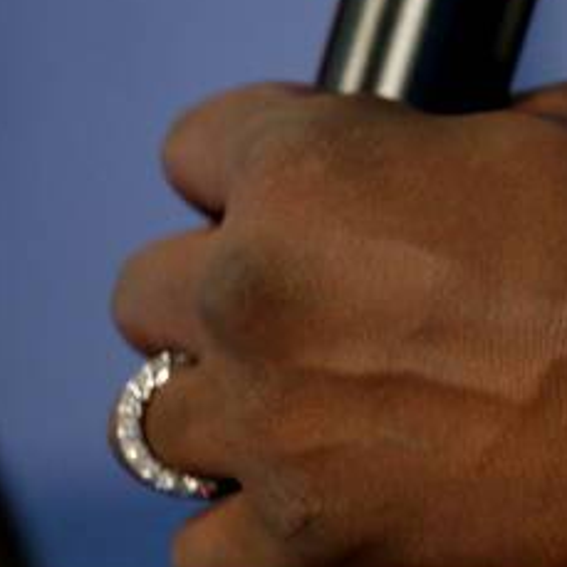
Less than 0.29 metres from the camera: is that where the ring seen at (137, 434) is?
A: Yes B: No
B: No
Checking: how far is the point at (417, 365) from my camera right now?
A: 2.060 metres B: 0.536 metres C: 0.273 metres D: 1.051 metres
B: 0.536 metres
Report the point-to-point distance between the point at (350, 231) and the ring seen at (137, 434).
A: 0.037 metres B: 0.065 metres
B: 0.065 metres
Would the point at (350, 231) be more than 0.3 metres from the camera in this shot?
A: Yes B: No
A: Yes
